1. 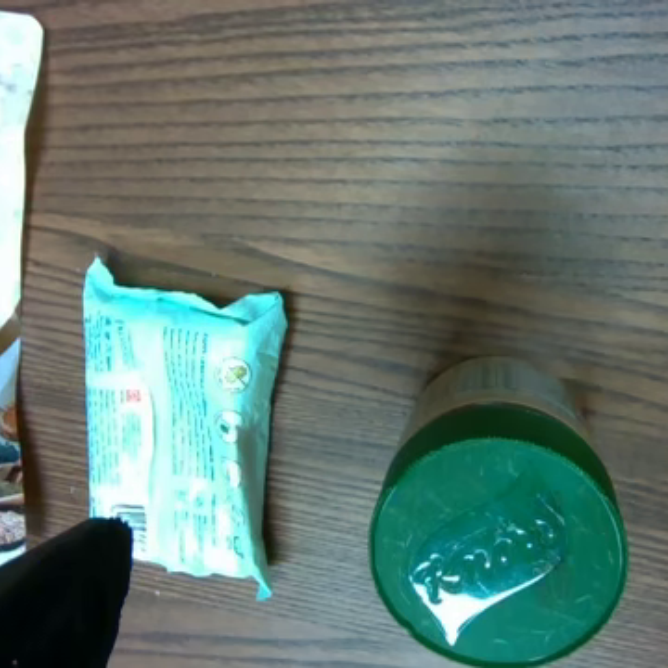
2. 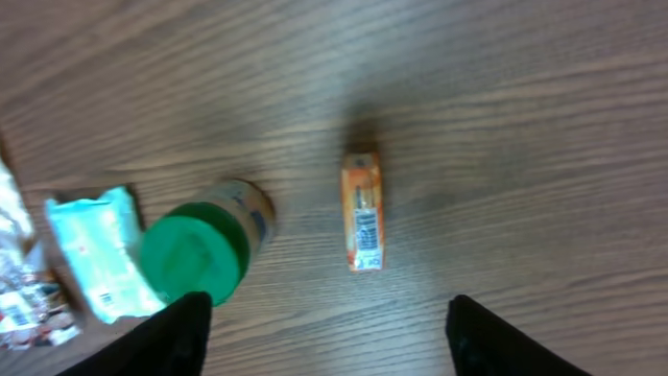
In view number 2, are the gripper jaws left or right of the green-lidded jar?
right
